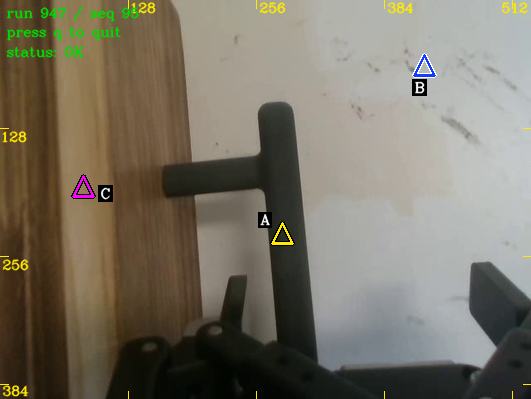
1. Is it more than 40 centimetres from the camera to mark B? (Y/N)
N
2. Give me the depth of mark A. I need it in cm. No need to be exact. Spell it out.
twenty centimetres
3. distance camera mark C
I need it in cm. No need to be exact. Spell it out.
fifteen centimetres
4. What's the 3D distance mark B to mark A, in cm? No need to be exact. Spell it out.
thirteen centimetres
